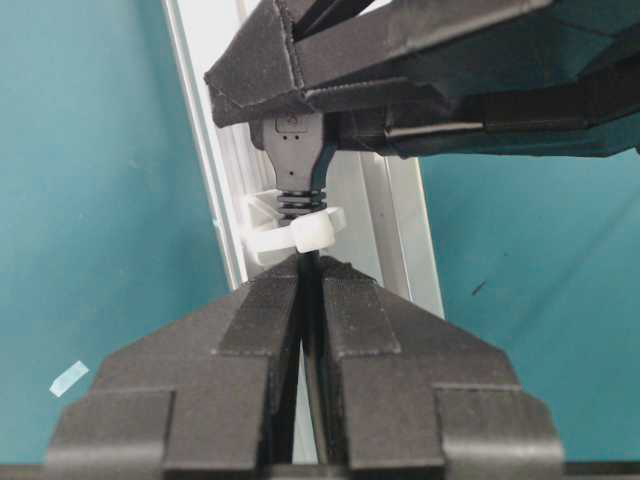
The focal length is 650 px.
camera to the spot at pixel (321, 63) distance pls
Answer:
Approximately 10.9 centimeters.
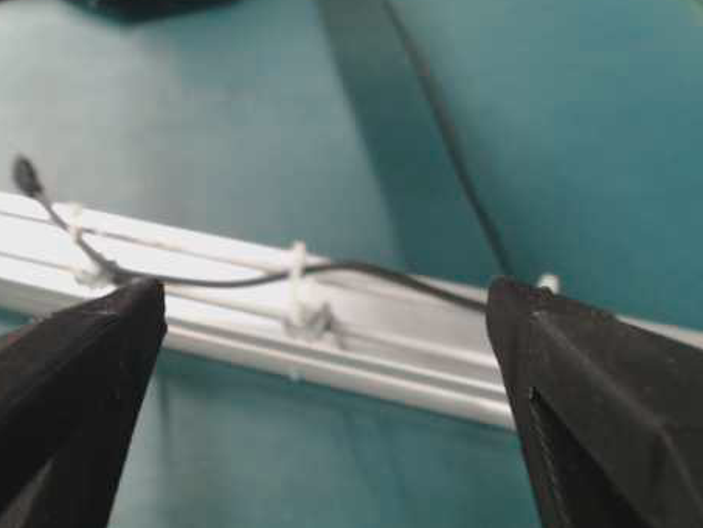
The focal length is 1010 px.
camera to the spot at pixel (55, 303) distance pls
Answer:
Approximately 53.6 centimeters.
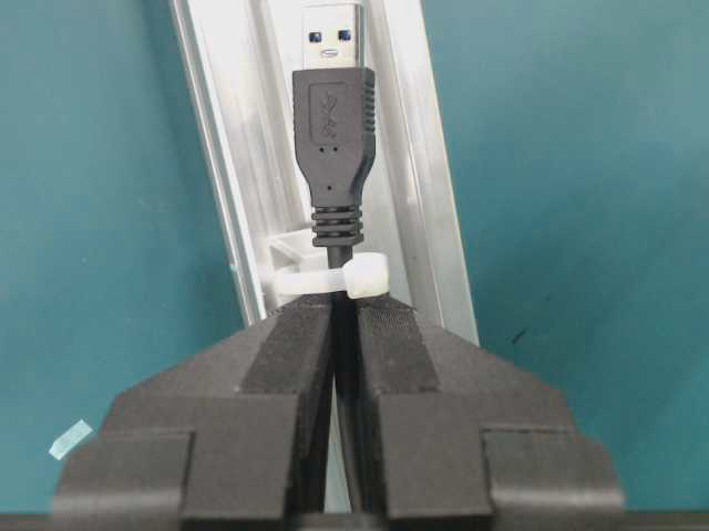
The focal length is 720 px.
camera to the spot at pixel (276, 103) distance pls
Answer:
Approximately 18.2 centimeters.
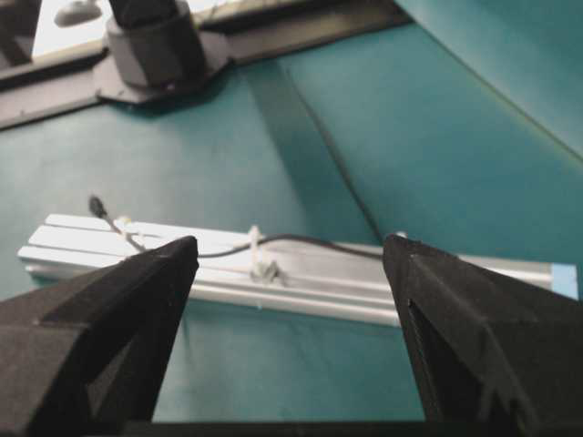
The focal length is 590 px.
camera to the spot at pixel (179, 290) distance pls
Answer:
Approximately 15.9 centimeters.
